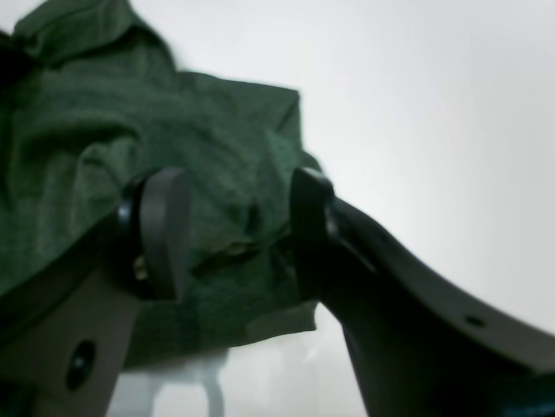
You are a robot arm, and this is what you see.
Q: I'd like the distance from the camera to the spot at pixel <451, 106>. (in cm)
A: The spot at pixel <451, 106> sits about 20.0 cm away.
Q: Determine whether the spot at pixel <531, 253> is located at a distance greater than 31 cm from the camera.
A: no
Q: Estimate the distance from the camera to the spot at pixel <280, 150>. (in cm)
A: Estimated at 19.9 cm.
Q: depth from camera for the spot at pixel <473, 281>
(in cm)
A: The camera is 21.0 cm from the spot at pixel <473, 281>.
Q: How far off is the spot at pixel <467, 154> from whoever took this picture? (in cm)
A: Depth: 20.2 cm.
